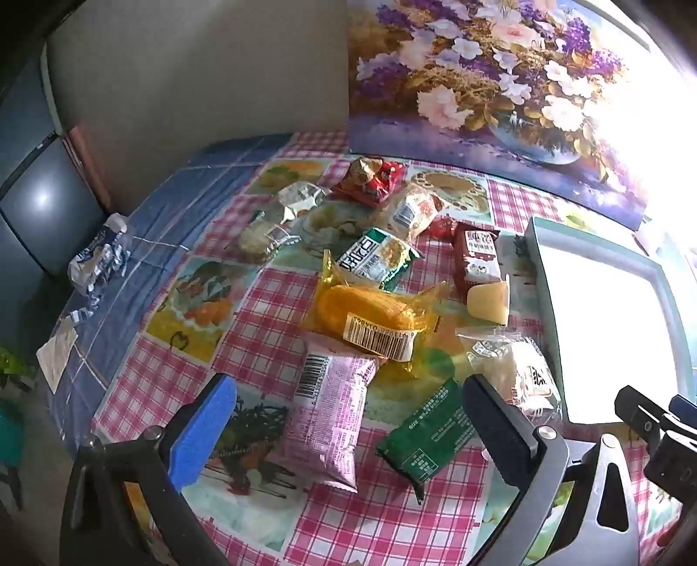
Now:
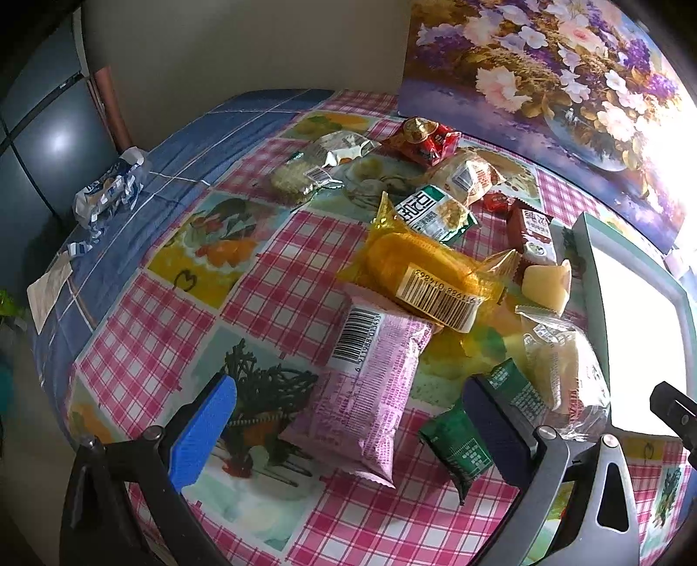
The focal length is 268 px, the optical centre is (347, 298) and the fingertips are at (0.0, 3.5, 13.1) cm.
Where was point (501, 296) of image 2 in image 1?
[436, 324]
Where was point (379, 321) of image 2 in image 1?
[328, 363]
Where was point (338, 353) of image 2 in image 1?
[299, 392]
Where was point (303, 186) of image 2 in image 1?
[265, 246]
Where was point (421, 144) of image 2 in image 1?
[368, 184]
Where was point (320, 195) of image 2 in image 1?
[281, 252]
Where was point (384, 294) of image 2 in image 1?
[335, 338]
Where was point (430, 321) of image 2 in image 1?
[373, 356]
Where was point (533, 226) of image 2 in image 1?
[476, 246]
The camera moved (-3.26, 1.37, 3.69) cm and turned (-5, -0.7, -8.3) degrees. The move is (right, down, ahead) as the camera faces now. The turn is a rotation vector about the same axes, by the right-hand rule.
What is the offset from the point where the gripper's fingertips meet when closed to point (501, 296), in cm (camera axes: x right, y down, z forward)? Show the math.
Match in image 1: (436, 324)
Lens distortion: too large to triangulate
Depth ≈ 15.0 cm
Right of the camera ≈ 9.8 cm
Down from the camera ≈ -0.2 cm
Offset = (right, down, depth) − fingertips = (9.8, -0.2, 15.0) − (0.0, 3.5, 13.1) = (9.8, -3.7, 1.9) cm
Would the fingertips close on that exact spot? no
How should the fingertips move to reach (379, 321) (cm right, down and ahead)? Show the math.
Match in image 1: (328, 363)
Lens distortion: small
Corrected for the turn = (328, 363) rotated by (5, 0.7, 8.3) degrees = (324, 336)
Shift in x = 324 − 379 = -55 px
Pixels from centre = 324 − 347 = -23 px
Depth = (focal length × move right − pixels from centre × move ahead) / shift = (268 × (-3.26) − (-23) × 3.69) / (-55) = (-873.68 − (-84.87)) / (-55) = -788.81 / (-55) = 14.3 cm
Right of the camera = (x − centre x) × depth / focal length = (379 − 347) × 14.3 / 268 = 1.7 cm
Down from the camera = (y − centre y) × depth / focal length = (321 − 298) × 14.3 / 268 = 1.2 cm
Offset = (right, down, depth) − fingertips = (1.7, 1.2, 14.3) − (0.0, 3.5, 13.1) = (1.7, -2.3, 1.2) cm
Would the fingertips close on that exact spot? no
